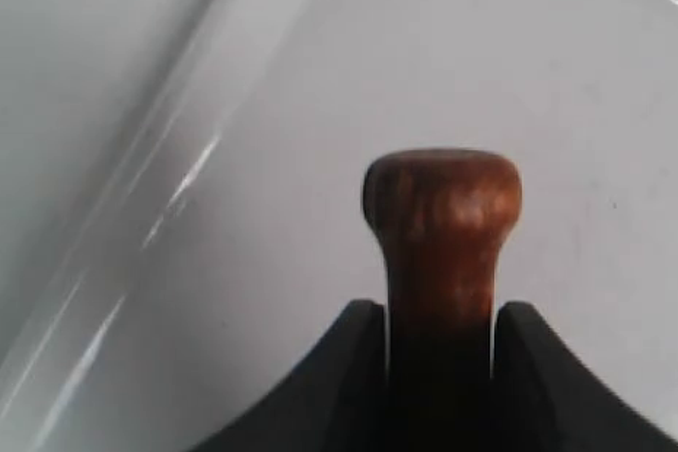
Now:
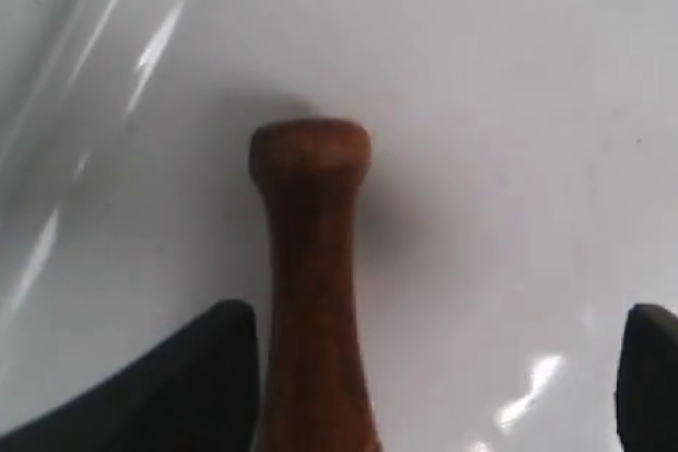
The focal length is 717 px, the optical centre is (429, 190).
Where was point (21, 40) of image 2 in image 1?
[100, 125]
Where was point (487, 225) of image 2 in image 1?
hidden
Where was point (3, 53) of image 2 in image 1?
[85, 136]
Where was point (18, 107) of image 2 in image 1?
[94, 179]
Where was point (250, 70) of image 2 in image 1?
[285, 146]
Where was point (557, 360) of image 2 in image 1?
hidden
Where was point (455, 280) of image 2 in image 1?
hidden
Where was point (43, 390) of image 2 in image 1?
[102, 422]
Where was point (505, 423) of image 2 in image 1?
hidden
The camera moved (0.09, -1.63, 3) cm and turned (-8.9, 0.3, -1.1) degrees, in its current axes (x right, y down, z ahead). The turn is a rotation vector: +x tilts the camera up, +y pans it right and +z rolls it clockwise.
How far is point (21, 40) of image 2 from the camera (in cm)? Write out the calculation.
Same point in image 1: (100, 125)
Lens distortion: small
Corrected for the turn = (100, 125) rotated by (8.9, -0.3, 1.1) degrees = (89, 3)
Shift in x = 89 - 21 = 68 px
Pixels from centre = 89 - 429 = -340 px
Depth = (focal length · move right - pixels from centre · move ahead) / shift = (717 · 0.09 - (-340) · 3) / 68 = (64.53 - (-1020)) / 68 = 1084.53 / 68 = 15.9 cm
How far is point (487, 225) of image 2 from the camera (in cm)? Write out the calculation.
Same point in image 1: hidden, so can't triangulate
Depth ≈ 17.1 cm
